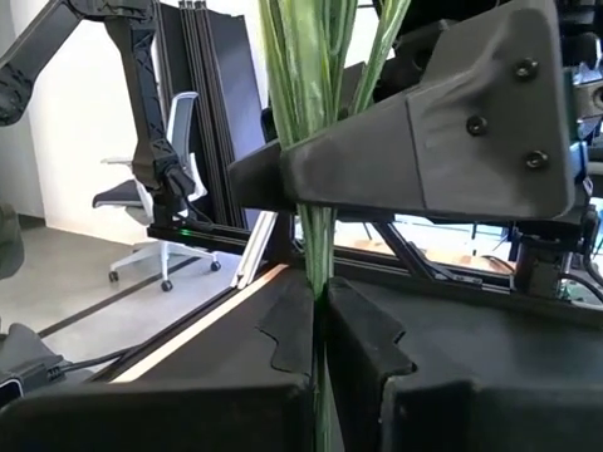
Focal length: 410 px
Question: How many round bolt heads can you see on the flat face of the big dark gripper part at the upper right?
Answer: Three bolt heads

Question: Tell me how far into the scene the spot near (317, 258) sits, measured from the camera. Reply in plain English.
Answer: Somewhere near 0.10 m.

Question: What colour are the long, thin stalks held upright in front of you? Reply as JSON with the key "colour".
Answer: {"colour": "green"}

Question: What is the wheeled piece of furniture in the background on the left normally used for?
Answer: Sitting on

